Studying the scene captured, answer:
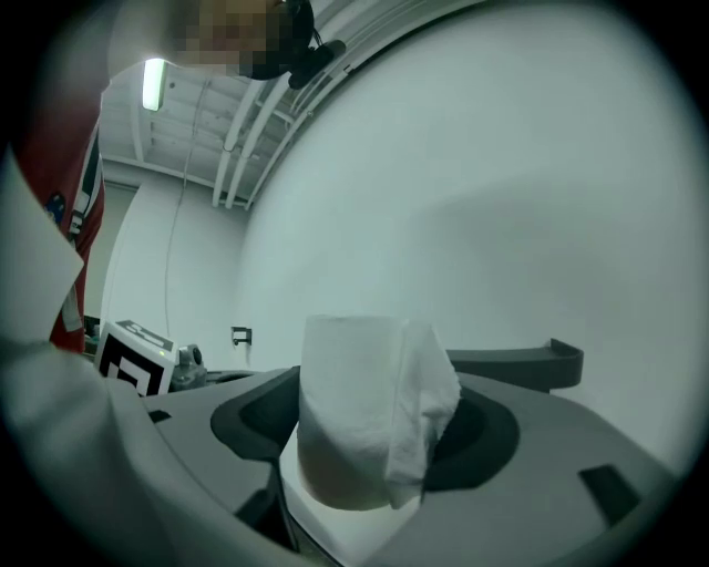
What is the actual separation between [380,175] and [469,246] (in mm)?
263

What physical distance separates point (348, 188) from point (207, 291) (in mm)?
2175

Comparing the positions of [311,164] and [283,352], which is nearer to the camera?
[283,352]

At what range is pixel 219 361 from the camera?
61.42 inches

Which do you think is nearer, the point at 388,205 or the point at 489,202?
the point at 489,202

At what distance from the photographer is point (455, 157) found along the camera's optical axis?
21.7 centimetres

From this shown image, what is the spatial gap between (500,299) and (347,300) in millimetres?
265

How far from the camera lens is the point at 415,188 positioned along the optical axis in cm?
26.7

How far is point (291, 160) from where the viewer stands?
1.046 m

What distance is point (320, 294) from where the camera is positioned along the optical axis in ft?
1.403

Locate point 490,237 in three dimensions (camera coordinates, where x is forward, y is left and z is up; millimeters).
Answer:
(177, -173, 58)

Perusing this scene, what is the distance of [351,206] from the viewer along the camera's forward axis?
1.304 ft

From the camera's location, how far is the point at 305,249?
541mm

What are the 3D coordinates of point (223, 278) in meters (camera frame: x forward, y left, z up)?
(1.805, 1.680, 0.056)

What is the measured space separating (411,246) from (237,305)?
176.3cm

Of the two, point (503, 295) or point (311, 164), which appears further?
point (311, 164)

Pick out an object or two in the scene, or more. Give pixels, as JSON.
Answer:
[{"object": "loose sheet", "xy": [429, 413]}]

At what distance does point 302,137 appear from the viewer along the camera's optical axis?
102.2 cm
